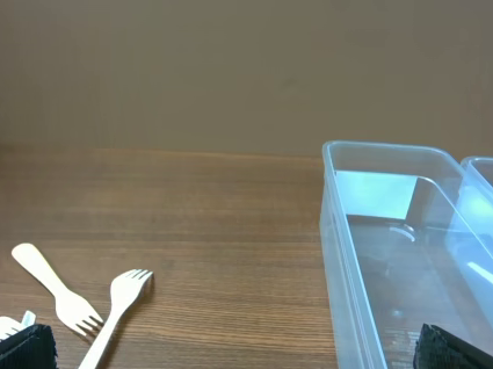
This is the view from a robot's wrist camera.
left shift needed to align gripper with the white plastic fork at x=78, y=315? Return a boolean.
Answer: True
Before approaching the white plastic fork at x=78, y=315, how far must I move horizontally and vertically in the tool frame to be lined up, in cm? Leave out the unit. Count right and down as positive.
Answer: -13.2, 14.3
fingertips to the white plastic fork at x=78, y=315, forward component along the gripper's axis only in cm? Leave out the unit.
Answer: 17.0
